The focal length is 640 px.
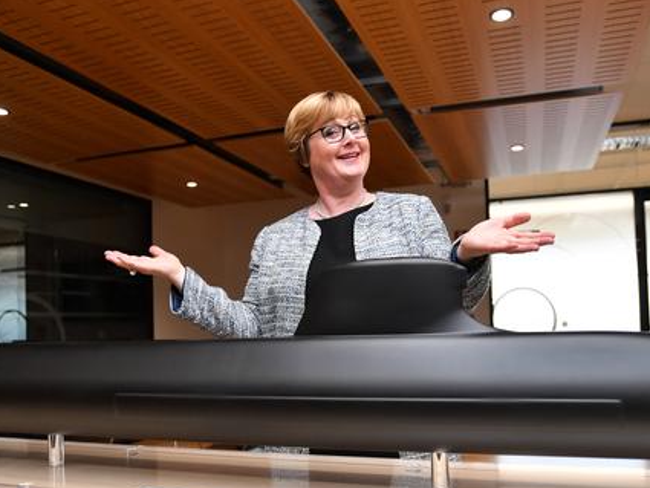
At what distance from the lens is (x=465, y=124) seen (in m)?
3.84

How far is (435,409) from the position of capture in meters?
0.63

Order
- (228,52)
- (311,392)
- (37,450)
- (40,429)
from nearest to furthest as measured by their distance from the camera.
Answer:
(311,392) → (40,429) → (37,450) → (228,52)

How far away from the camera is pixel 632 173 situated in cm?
591

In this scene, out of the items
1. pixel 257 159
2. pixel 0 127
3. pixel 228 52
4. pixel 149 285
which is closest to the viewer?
pixel 228 52

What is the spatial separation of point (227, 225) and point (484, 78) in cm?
427

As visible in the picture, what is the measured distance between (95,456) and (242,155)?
3.66m

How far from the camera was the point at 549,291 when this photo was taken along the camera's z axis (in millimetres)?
6152

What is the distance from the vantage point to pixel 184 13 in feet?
8.12

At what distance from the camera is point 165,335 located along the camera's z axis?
20.1ft

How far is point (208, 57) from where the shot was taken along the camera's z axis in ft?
9.43

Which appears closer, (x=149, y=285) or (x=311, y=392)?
(x=311, y=392)

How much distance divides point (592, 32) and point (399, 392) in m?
2.37

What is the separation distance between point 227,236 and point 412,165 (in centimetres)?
262

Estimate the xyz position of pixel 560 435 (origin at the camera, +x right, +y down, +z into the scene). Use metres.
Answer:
(0.23, 0.19, 0.60)

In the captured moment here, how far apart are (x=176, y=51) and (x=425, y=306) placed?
242 centimetres

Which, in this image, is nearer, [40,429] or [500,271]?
[40,429]

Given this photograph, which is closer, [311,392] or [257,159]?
[311,392]

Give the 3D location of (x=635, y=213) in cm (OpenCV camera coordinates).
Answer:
(297, -29, 589)

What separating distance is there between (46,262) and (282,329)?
162 inches

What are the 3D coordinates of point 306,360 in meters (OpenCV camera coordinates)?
(-0.02, 0.13, 0.70)

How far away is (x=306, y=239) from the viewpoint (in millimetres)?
1235

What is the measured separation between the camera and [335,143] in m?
1.20
